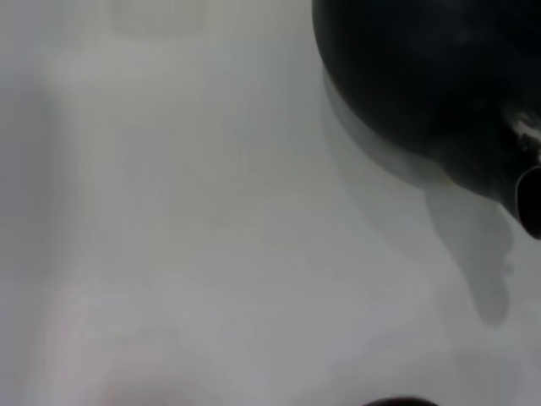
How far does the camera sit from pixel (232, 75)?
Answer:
I'd estimate 235 mm.
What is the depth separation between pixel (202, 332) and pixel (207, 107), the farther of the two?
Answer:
By about 32 mm.
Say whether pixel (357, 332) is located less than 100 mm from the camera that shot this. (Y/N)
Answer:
N
